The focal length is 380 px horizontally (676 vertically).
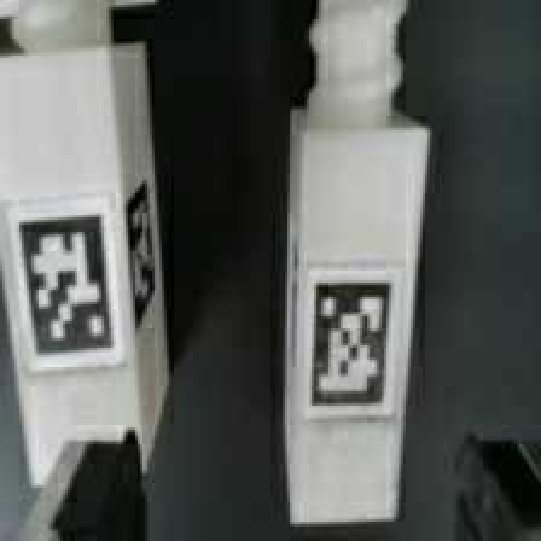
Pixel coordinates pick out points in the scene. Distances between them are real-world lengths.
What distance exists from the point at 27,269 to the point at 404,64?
0.358ft

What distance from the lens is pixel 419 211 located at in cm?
9.4

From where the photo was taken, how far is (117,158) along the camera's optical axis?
0.292 ft

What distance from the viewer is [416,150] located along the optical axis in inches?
3.60

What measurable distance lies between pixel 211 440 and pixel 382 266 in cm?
7.4

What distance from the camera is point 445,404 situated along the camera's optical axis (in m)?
0.14

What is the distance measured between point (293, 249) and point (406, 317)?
33 mm

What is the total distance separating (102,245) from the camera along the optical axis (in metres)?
0.09

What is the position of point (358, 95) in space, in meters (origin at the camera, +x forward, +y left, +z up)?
(0.093, -0.020, 0.023)

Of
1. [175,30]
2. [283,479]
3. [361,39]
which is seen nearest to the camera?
[361,39]

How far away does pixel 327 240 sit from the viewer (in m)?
0.10

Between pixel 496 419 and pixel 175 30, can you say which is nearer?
pixel 175 30

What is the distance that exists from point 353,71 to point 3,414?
0.432 feet

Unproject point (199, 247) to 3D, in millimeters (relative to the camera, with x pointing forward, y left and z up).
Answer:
(125, 25, 3)

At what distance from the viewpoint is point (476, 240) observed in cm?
13.0

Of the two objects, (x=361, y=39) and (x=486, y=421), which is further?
(x=486, y=421)

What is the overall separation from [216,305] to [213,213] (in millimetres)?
18

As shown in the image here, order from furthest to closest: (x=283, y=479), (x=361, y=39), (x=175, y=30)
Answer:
(x=283, y=479)
(x=175, y=30)
(x=361, y=39)

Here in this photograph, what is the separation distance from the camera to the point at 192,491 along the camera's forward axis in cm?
14.1

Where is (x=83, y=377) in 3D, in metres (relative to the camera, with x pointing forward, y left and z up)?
(0.098, 0.049, -0.016)

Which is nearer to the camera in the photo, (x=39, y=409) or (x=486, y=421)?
(x=39, y=409)

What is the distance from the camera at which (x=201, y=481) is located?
0.14 m

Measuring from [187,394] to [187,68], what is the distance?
0.204 ft
